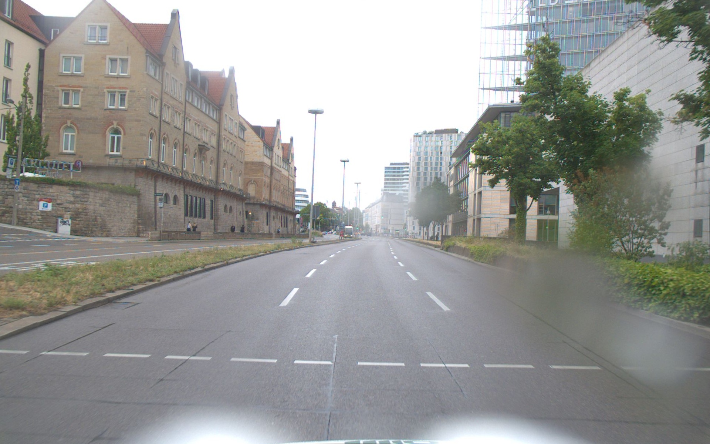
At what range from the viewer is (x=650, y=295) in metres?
10.3

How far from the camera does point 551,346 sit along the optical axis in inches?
301

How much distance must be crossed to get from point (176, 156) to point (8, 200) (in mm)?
23272

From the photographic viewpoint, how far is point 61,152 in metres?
54.7

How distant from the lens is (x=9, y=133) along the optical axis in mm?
51202

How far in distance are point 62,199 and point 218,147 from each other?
35.2m

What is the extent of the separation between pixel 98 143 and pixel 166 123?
7.14 meters

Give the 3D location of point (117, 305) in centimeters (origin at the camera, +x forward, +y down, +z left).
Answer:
(1029, 143, 420)

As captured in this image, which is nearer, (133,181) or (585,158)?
(585,158)

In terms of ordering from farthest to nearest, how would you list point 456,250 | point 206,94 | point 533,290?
point 206,94
point 456,250
point 533,290

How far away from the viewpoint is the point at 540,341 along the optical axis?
7.89m

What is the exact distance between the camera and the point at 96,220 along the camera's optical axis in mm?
45678

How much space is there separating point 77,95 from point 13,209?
1735 cm

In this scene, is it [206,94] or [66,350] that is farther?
[206,94]

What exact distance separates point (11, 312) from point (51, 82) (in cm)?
5294

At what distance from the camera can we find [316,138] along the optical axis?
5598 centimetres

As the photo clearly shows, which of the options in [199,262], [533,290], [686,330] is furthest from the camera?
[199,262]

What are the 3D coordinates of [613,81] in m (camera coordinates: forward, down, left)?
(35.89, -7.81, -15.21)

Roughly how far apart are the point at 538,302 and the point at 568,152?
12.5 meters

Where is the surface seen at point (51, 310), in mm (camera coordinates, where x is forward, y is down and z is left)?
(8748, 1293, 4534)

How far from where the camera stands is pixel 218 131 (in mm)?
77529

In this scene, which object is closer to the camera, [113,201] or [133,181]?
[113,201]

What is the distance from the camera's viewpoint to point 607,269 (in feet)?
40.3
